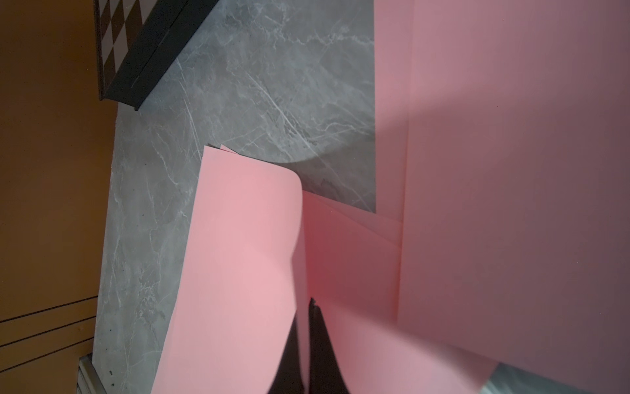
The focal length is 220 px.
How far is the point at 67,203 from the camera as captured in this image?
34.8 centimetres

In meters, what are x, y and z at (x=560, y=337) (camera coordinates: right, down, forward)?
(0.093, 0.050, 0.081)

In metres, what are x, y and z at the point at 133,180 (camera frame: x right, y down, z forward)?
(-0.238, -0.015, 0.299)

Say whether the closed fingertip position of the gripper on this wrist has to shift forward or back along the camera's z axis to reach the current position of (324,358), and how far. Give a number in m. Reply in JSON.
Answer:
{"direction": "back", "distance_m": 0.029}

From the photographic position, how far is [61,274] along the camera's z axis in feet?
1.169

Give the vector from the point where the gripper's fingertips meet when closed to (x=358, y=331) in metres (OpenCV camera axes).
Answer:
(0.027, 0.020, 0.026)

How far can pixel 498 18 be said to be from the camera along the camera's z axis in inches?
3.72

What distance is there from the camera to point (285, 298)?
149mm

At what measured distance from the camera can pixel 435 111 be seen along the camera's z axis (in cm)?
10.6

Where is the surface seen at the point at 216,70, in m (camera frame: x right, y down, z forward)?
(-0.086, -0.106, 0.206)

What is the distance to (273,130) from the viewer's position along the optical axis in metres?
0.163

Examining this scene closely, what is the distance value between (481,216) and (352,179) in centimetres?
6.1

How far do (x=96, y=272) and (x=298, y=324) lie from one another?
1.610 ft

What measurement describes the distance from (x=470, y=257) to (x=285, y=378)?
87 mm

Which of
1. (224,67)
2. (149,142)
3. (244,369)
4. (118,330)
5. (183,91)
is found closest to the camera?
(244,369)

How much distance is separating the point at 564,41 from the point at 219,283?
9.42 inches

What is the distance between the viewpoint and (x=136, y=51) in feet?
0.745

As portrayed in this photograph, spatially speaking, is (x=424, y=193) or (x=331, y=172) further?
(x=331, y=172)

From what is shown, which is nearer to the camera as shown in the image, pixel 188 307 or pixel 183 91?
pixel 188 307

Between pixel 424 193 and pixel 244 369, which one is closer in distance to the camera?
pixel 424 193

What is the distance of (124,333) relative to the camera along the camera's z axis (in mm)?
293

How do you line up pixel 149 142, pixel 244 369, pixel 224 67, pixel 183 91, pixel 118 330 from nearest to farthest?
pixel 244 369
pixel 224 67
pixel 183 91
pixel 149 142
pixel 118 330

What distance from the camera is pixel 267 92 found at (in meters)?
0.168

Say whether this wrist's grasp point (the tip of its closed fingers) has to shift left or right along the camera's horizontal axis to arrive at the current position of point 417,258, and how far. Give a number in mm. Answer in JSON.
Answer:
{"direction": "right", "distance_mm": 52}

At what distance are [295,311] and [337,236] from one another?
56mm

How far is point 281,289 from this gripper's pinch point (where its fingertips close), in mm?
61
